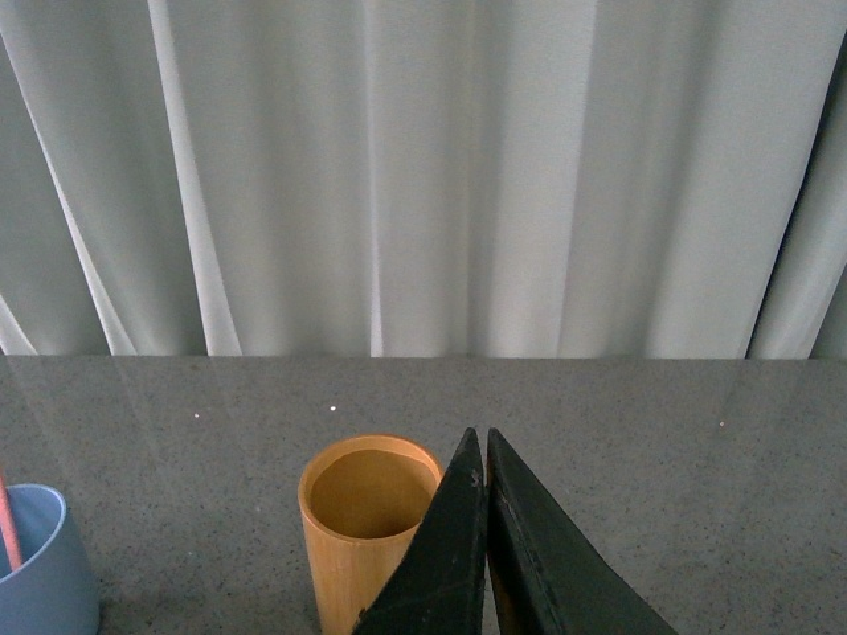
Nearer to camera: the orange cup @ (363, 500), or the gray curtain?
The orange cup is the nearer one.
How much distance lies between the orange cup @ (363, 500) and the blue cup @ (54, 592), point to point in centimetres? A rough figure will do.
18 cm
